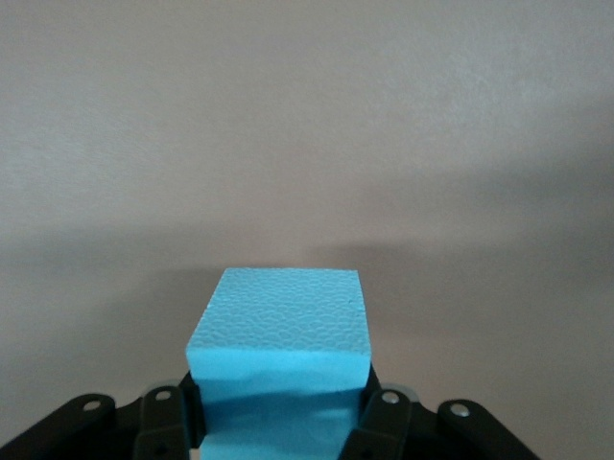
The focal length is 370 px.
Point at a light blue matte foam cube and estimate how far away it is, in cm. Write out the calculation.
Location: (278, 352)
Edge pixels: (189, 364), (369, 364)
Size in the image = 369 - 189 = 180 px
Actual size: about 5.7 cm
Distance from the camera = focal length * actual size / size in the image = 370 * 5.7 / 180 = 11.7 cm
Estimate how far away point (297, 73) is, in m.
0.239
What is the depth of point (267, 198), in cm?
25.2
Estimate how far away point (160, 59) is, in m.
0.233
